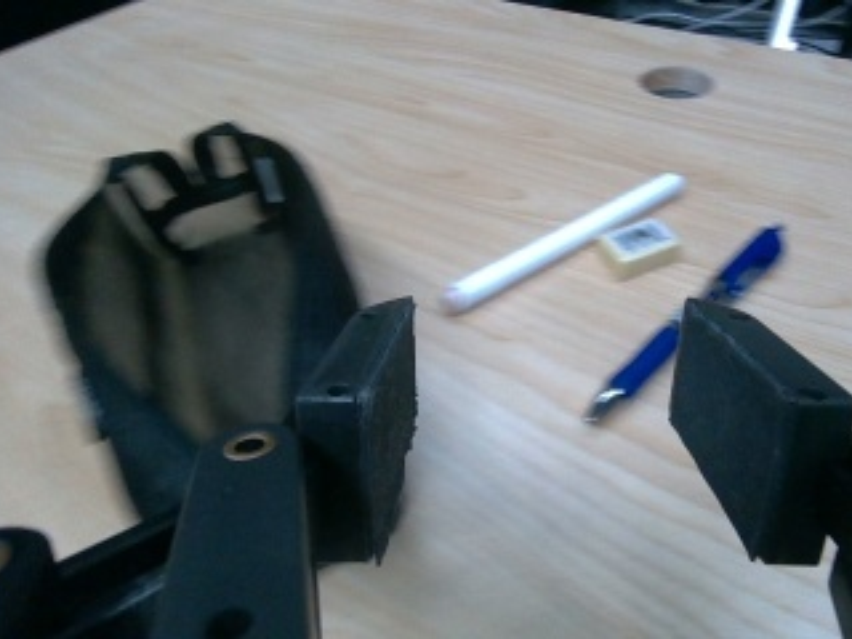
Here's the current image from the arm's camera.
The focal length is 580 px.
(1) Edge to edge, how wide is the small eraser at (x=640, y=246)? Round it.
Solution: 2 centimeters
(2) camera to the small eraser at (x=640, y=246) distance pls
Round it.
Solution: 27 centimeters
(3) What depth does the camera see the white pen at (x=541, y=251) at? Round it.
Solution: 27 centimeters
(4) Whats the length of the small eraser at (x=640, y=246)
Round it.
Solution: 4 centimeters
